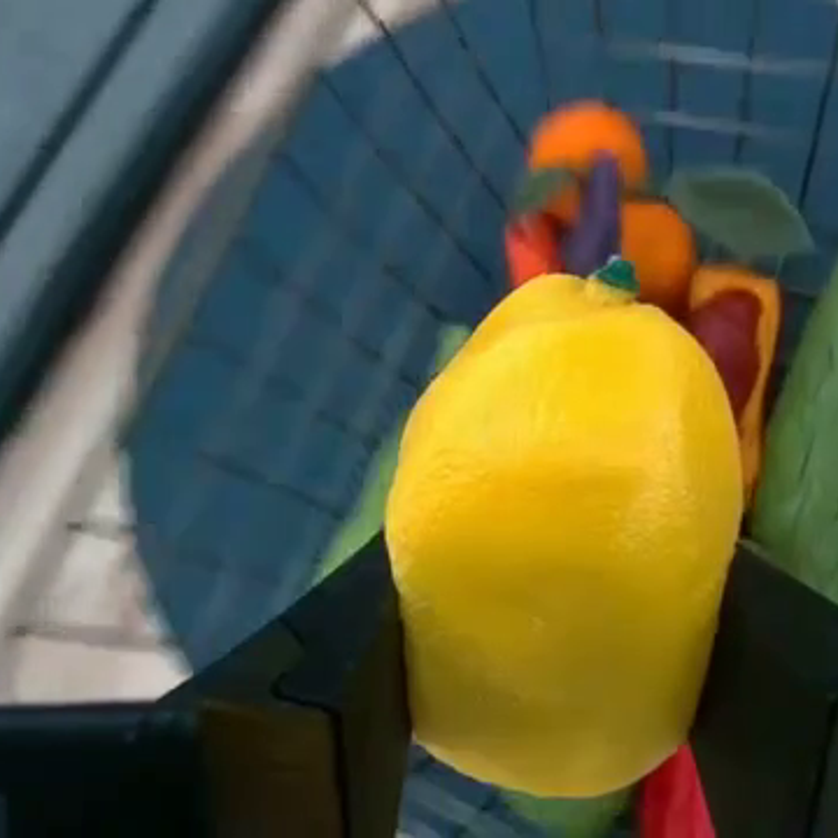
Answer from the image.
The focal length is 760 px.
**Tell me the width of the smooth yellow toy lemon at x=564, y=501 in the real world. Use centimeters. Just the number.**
3.7

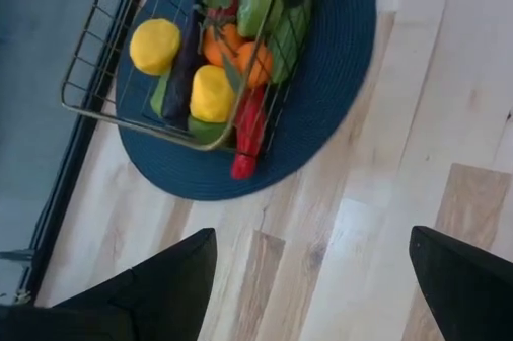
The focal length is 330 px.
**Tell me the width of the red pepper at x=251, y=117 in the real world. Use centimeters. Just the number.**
2.7

